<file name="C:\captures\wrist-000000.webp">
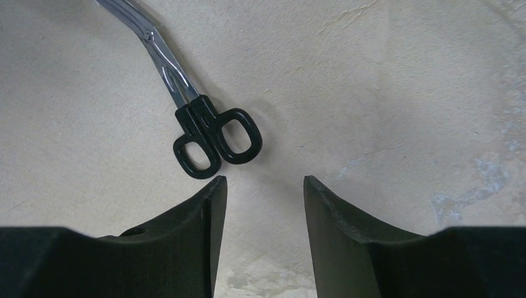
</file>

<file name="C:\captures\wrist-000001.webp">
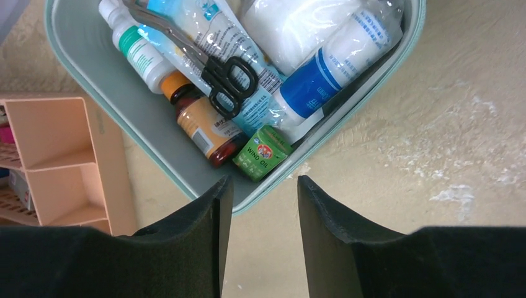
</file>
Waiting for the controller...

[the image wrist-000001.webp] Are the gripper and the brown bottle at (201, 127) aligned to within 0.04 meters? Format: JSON {"value": false}
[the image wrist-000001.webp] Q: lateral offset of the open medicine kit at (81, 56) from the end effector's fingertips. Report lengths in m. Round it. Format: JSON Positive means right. {"right_m": -0.18}
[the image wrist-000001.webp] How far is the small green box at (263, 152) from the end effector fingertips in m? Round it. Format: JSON {"value_m": 0.09}
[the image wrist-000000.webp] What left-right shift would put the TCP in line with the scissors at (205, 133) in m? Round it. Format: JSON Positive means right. {"right_m": -0.04}
